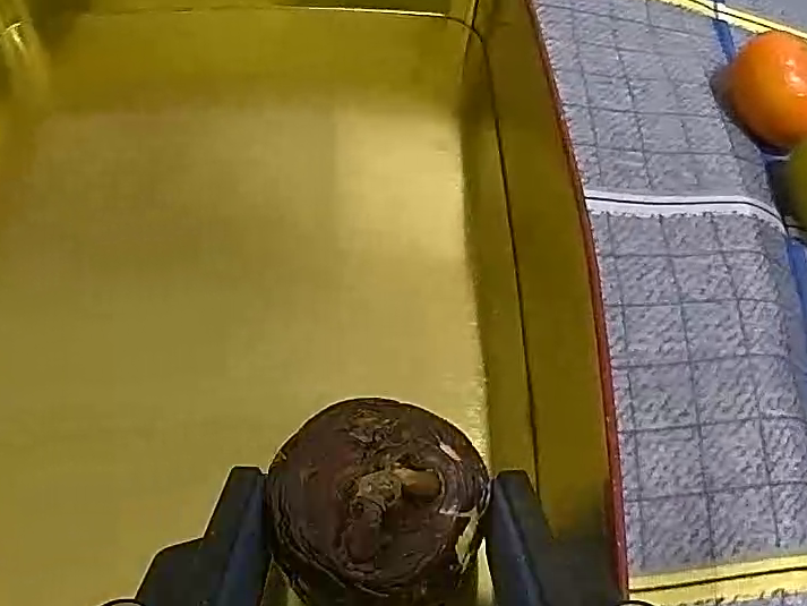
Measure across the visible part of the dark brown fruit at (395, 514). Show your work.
True size ≈ 3.5 cm
Opposite edges: (269, 514), (483, 514)
Size in pixels = 483 - 269 = 214 px
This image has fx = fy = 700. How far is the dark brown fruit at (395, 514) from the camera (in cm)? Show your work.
Distance = focal length * true size / size in pixels = 700 * 3.5 / 214 = 11.4 cm
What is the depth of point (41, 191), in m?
0.183
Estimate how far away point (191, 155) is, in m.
0.192
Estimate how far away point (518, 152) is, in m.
0.172
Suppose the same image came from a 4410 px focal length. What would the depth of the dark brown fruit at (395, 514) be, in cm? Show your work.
Distance = focal length * true size / size in pixels = 4410 * 3.5 / 214 = 72.1 cm
